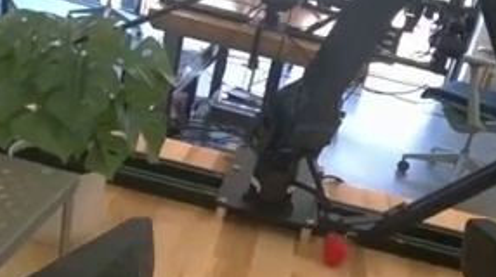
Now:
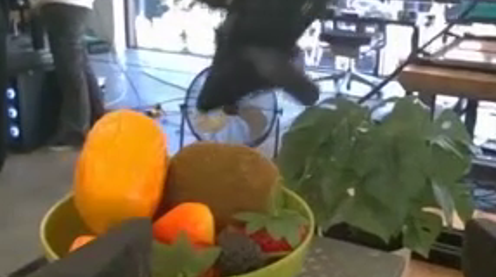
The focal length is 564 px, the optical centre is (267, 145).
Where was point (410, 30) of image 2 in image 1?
out of view
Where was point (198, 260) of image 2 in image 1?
out of view
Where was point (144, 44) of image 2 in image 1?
out of view
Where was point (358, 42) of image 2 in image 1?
out of view
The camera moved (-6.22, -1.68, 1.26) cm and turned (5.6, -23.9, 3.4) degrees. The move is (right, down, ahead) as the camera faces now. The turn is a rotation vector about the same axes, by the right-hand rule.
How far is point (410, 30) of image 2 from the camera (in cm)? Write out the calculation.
Same point in image 1: out of view, so can't triangulate
Depth ≈ 387.9 cm
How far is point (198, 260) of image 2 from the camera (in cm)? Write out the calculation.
Same point in image 1: out of view, so can't triangulate
Depth ≈ 26.0 cm
